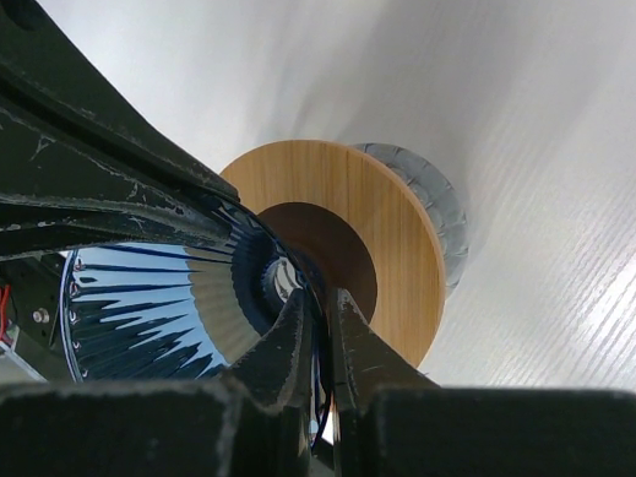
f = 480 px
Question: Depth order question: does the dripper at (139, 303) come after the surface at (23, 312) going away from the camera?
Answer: No.

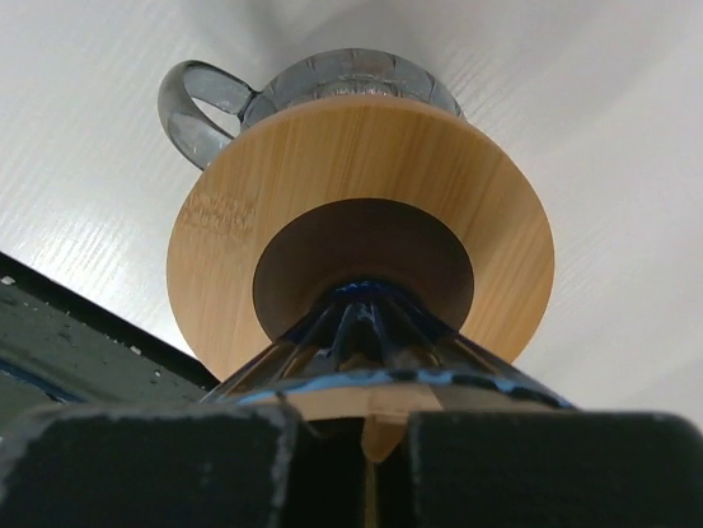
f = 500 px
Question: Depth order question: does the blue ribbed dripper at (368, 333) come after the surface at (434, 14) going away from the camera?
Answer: No.

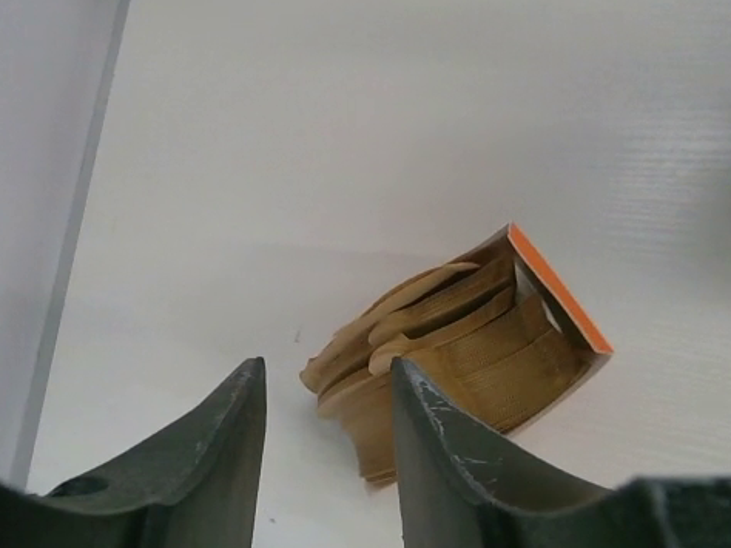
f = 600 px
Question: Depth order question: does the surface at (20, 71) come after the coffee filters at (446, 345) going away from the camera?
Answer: Yes.

